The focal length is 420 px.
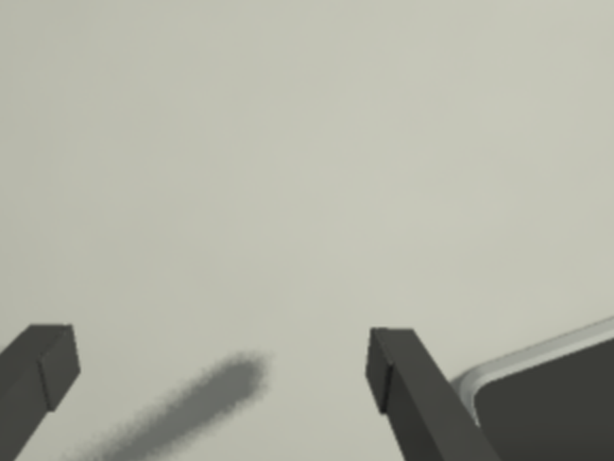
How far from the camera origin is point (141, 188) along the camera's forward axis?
0.13m

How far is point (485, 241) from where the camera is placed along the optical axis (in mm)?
149

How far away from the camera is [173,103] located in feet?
0.40

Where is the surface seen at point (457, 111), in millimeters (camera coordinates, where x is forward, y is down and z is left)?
(134, -34, -43)

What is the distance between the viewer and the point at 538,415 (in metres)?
0.17

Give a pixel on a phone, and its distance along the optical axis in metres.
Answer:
(589, 445), 0.173 metres

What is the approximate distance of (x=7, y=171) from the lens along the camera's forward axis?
0.395 ft

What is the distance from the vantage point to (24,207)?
12.4 cm

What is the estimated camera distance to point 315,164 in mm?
133

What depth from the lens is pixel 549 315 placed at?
16.1cm
